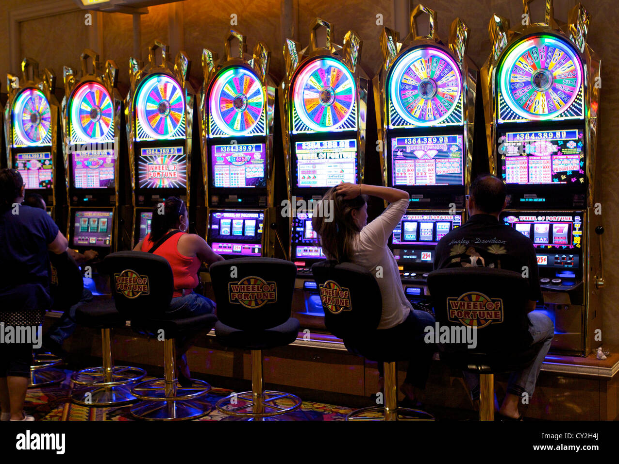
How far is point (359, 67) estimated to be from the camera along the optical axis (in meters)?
4.49

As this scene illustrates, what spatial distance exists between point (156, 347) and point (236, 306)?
196cm

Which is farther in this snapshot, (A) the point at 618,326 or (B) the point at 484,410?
(A) the point at 618,326

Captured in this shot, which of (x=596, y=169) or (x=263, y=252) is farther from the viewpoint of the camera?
(x=263, y=252)

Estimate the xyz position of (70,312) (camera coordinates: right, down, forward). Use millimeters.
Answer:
(-1948, 658, 5329)

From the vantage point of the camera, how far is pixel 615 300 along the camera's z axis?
4311 millimetres

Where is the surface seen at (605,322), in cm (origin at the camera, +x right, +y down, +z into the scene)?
(197, 60, 437)

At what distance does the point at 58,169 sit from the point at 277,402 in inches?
132

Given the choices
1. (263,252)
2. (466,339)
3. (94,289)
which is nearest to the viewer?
(466,339)

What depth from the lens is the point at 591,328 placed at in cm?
386

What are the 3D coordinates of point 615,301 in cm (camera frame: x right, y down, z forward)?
(201, 45, 432)

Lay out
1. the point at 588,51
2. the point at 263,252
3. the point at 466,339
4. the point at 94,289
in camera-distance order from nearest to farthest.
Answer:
1. the point at 466,339
2. the point at 588,51
3. the point at 263,252
4. the point at 94,289

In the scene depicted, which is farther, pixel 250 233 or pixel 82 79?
pixel 82 79

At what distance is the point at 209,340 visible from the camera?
16.4 ft

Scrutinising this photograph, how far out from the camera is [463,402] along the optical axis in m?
4.02

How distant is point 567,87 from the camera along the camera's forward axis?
12.6ft

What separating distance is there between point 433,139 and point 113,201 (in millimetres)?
3016

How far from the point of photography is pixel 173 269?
4263 millimetres

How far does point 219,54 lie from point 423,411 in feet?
12.3

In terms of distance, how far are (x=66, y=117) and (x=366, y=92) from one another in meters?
3.11

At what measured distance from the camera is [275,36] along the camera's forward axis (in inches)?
221

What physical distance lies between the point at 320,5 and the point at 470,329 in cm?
339

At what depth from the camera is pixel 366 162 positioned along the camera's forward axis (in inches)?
185
